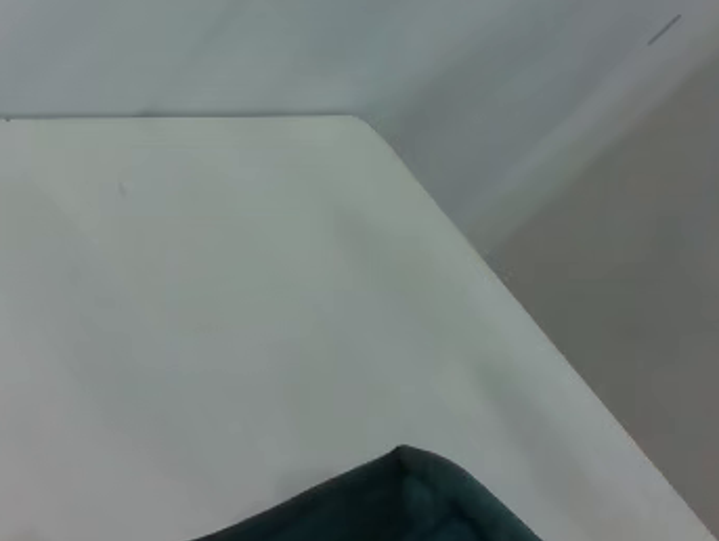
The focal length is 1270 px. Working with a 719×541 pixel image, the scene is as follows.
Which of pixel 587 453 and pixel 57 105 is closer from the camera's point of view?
pixel 57 105

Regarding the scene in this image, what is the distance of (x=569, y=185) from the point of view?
1.510 m

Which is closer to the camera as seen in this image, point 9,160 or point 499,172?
point 9,160

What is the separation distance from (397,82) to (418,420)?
0.935 feet

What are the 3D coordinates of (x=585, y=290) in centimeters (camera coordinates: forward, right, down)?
(150.8, 26.3, 2.3)

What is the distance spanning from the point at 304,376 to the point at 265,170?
163 mm

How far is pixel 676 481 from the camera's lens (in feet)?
4.864

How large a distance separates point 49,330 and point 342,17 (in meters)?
0.290

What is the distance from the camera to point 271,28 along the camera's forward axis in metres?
0.669

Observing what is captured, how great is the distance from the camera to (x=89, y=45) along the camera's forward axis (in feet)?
1.856

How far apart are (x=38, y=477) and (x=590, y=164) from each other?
1125 millimetres

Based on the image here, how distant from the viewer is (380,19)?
75.3 cm

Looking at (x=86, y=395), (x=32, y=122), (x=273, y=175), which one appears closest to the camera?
(x=86, y=395)

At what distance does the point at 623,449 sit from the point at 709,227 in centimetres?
65.6

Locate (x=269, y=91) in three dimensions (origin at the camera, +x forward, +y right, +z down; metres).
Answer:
(0.747, -0.053, -0.106)

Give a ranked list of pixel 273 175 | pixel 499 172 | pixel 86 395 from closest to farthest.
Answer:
pixel 86 395 → pixel 273 175 → pixel 499 172

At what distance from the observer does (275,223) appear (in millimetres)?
709

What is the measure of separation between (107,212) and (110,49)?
0.076 metres

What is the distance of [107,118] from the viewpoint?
647 millimetres

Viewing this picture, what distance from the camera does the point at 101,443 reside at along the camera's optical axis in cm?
48.9

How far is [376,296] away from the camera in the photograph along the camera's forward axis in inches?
29.12

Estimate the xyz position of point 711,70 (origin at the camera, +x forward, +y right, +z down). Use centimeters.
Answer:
(143.0, 38.6, -22.1)
